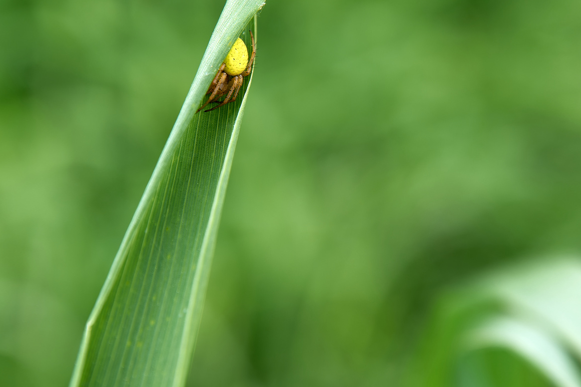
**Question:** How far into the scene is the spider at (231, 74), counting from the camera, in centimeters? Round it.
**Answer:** roughly 8 centimeters

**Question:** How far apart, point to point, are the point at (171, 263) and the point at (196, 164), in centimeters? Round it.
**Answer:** roughly 1 centimeter

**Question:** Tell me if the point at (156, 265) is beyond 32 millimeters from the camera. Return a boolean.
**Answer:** true

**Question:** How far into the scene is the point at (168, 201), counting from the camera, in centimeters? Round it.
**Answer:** roughly 6 centimeters

